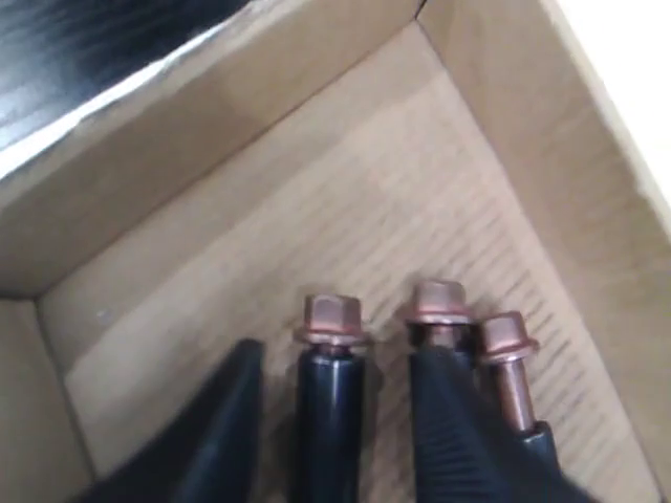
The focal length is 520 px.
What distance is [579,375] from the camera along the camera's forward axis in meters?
0.142

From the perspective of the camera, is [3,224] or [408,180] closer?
[3,224]

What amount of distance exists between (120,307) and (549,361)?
0.111m

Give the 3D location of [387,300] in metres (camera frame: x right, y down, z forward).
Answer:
(0.013, 0.018, 0.133)

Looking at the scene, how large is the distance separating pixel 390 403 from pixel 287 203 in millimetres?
57

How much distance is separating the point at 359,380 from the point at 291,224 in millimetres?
42

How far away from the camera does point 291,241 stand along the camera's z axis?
13.2 cm

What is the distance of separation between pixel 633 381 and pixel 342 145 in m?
0.100

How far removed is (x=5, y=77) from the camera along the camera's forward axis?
0.344 feet

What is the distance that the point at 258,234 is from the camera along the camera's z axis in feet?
0.428

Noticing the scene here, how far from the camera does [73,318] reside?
119 mm

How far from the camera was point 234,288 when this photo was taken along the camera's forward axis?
0.127m

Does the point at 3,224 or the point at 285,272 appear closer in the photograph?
the point at 3,224

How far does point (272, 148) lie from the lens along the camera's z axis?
13.6 cm

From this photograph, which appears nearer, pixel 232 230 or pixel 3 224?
pixel 3 224

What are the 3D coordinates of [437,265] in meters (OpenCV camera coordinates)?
(0.027, 0.010, 0.138)

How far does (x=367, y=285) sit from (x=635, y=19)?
0.116 meters

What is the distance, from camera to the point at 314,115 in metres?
0.140

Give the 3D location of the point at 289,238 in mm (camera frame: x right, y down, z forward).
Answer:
(-12, 2, 132)

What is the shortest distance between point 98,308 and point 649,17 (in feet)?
0.572

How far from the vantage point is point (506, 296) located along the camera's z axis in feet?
0.462
